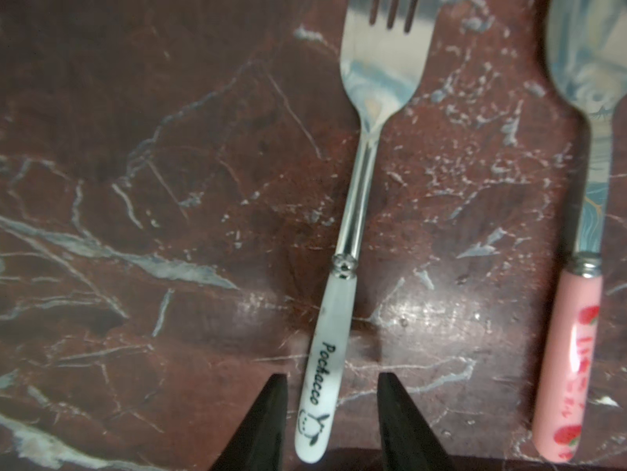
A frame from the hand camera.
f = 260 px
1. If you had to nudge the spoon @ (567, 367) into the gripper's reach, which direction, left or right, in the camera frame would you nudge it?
Left.
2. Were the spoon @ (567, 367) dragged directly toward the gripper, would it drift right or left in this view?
Left.
